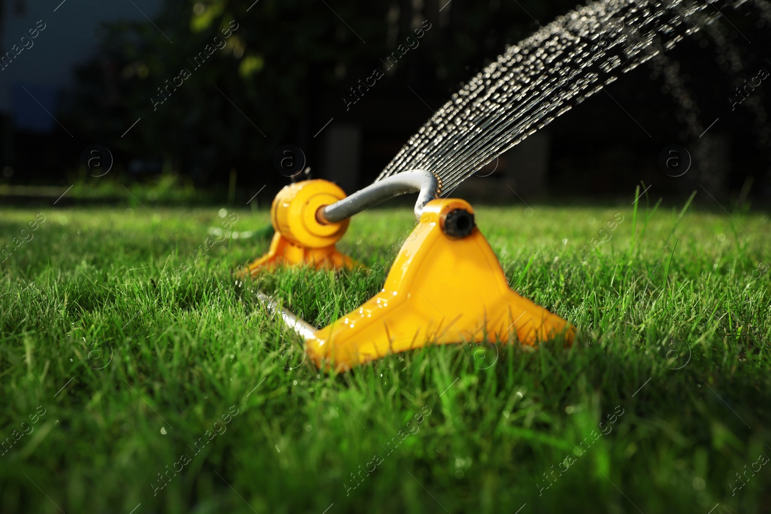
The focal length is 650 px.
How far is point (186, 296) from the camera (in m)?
0.63
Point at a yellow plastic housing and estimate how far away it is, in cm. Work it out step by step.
Location: (435, 300)
Edges: (305, 337), (507, 284)
Span in the image = sqrt((507 - 305)**2 + (337 - 284)**2) = 209 px
Real span ~ 16.1 cm
Depth = focal length * real span / span in the image = 650 * 16.1 / 209 = 50.1 cm
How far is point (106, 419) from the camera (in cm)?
40.8
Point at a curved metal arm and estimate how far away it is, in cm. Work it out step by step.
Location: (384, 194)
Edges: (316, 214), (438, 180)
Span in the image = sqrt((438 - 316)**2 + (214 - 180)**2) = 127 px
Real span ~ 12.1 cm
Depth = focal length * real span / span in the image = 650 * 12.1 / 127 = 61.9 cm
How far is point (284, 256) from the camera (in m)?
0.78
